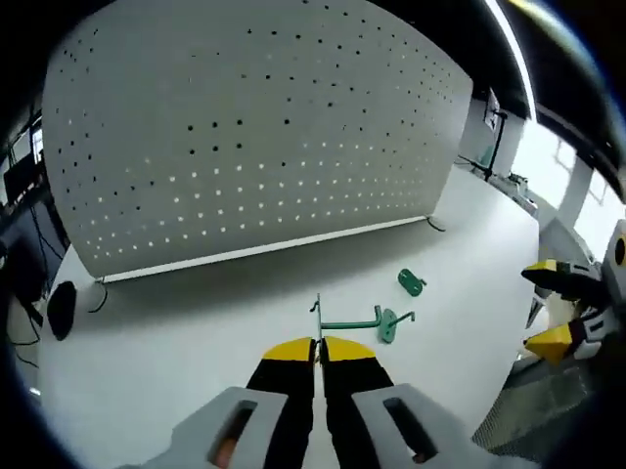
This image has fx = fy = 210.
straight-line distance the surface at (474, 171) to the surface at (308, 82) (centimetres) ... 216
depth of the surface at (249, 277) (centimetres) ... 26
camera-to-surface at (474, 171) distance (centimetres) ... 153
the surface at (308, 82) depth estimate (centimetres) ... 18
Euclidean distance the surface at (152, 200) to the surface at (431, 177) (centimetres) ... 48
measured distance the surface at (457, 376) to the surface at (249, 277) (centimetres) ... 30
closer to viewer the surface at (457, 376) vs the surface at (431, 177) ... surface at (457, 376)
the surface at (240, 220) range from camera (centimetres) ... 25
